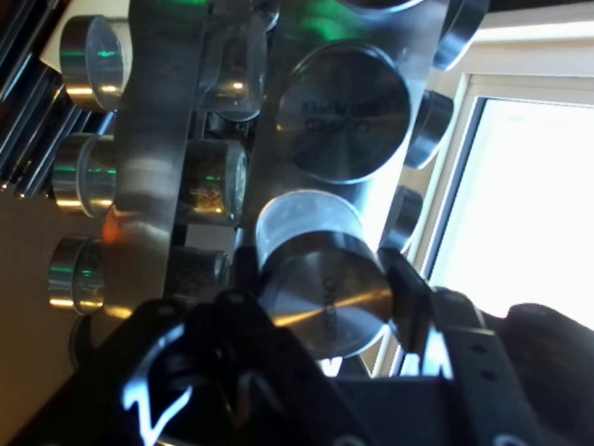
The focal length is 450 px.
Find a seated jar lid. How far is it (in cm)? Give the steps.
Location: (345, 112)
Edge pixels: (290, 78), (397, 148)
Apparent size = sqrt((397 - 290)^2 + (148 - 78)^2) = 128 px
Real size: about 4.6 cm
Distance = focal length * real size / apparent size = 450 * 4.6 / 128 = 16.2 cm
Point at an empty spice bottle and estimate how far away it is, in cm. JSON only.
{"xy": [327, 298], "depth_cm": 14.2}
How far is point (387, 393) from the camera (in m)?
0.09
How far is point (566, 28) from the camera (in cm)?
42.6
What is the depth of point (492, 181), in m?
0.59
